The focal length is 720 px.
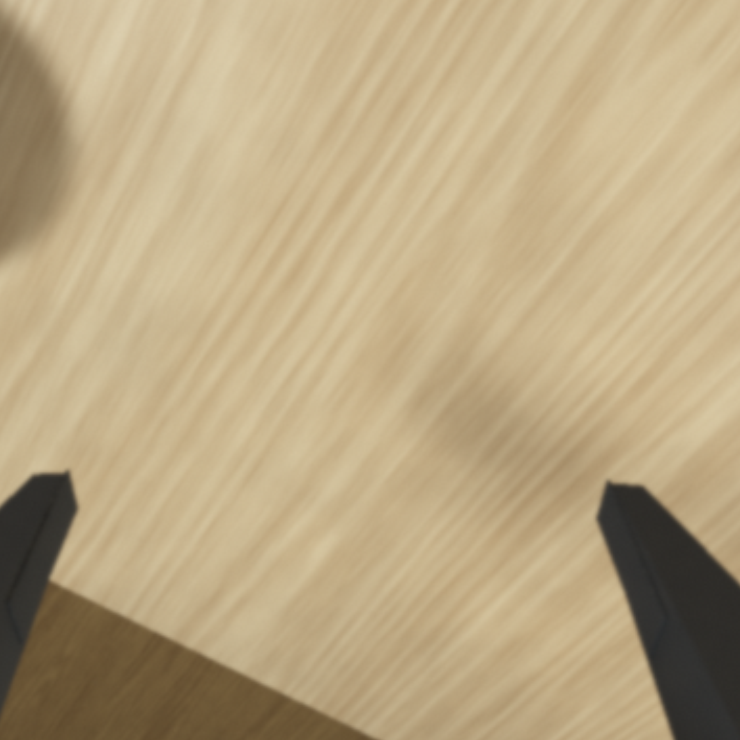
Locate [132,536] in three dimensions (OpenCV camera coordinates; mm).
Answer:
(-102, 70, 312)

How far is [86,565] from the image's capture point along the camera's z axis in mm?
321

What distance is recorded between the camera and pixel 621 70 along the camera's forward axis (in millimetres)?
216

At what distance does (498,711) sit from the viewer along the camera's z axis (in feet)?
1.180

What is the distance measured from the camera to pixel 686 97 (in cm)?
22.0

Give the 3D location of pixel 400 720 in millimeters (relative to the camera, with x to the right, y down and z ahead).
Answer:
(13, 165, 364)

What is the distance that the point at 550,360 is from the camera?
26.7 centimetres

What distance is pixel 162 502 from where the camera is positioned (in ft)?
0.992

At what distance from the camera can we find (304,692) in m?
0.357

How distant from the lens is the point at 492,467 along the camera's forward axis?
11.44 inches

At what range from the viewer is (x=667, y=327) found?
0.852 feet

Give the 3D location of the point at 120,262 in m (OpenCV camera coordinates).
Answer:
(-0.089, -0.039, 0.249)
